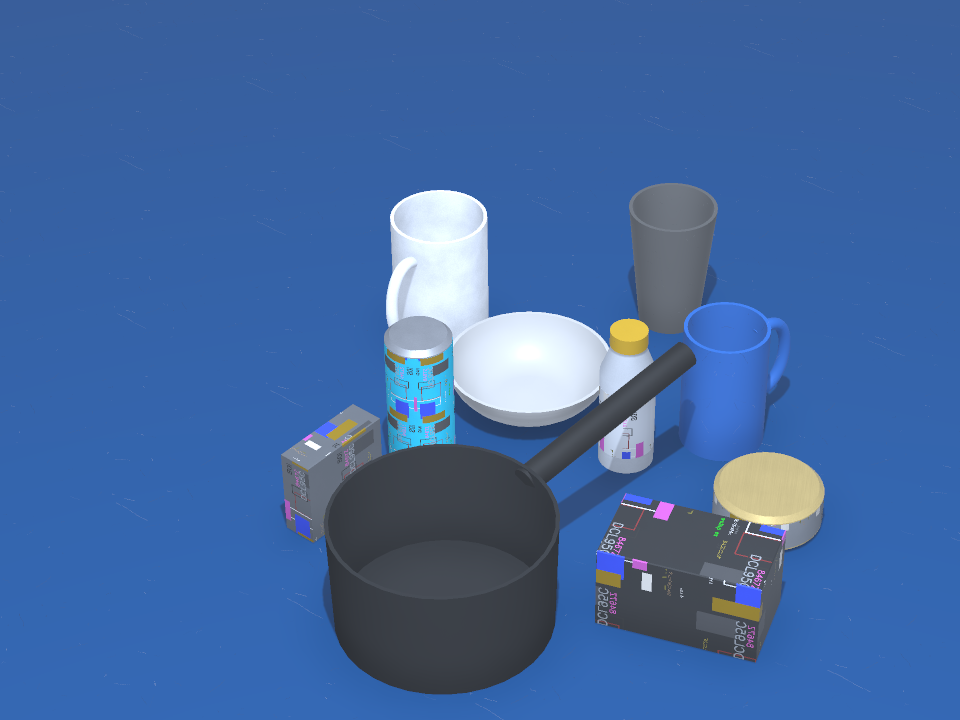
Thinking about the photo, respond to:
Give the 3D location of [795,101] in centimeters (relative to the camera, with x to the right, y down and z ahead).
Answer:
(31.2, -25.6, 232.9)

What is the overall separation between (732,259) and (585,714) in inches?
22.91

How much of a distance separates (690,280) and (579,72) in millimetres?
458

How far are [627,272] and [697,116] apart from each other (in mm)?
277

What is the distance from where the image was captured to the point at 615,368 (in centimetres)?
182.3

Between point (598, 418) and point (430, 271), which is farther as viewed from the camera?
point (430, 271)

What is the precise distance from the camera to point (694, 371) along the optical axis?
6.063 ft

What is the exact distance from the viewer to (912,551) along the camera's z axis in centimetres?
179.8

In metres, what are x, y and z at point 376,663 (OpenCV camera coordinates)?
(-0.074, 0.217, 1.686)

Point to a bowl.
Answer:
[528,367]

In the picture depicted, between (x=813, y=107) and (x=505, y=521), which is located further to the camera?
(x=813, y=107)

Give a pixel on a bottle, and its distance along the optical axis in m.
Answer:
(616,372), 1.823 m

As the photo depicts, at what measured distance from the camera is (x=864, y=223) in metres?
2.15

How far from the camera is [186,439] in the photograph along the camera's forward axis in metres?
1.92

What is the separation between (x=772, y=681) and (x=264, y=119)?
887 millimetres

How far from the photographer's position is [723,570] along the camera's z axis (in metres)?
1.68

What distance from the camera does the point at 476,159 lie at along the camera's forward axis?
7.386 ft

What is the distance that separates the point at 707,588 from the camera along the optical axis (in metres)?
1.68
